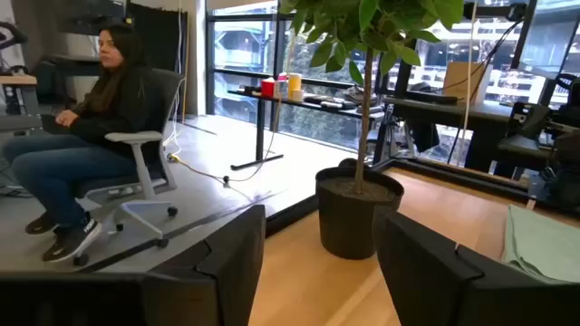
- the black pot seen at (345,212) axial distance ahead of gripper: 0.22 m
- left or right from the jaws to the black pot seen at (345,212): right
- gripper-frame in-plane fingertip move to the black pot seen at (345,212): 0.05 m right; 0.12 m down
